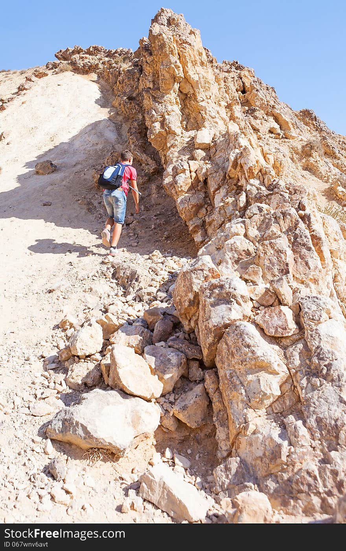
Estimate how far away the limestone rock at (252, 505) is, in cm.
220.3
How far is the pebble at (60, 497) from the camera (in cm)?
240.8
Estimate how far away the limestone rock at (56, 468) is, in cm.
260.0
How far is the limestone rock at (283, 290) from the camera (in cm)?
332.6
